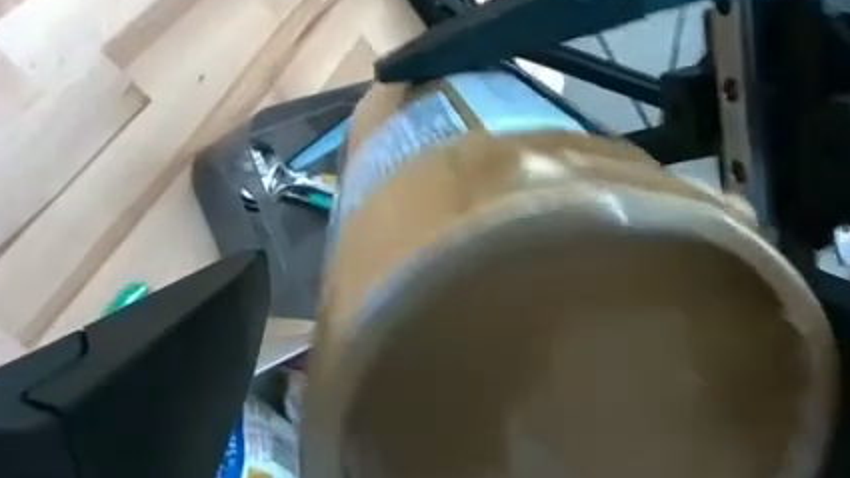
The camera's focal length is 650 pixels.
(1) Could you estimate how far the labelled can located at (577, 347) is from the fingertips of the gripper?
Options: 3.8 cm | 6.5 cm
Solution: 3.8 cm
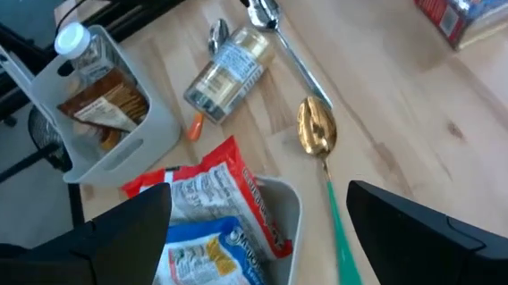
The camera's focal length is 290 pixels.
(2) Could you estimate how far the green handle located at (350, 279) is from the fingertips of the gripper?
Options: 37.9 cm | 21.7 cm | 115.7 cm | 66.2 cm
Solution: 21.7 cm
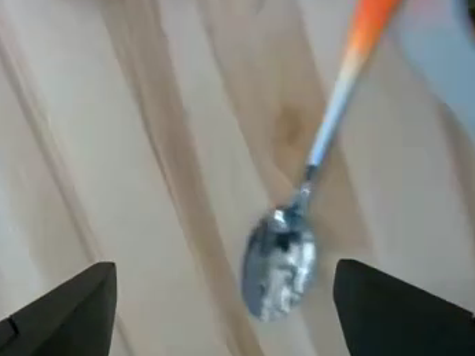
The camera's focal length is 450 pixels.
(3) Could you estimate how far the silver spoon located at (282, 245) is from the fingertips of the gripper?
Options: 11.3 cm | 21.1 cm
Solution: 11.3 cm
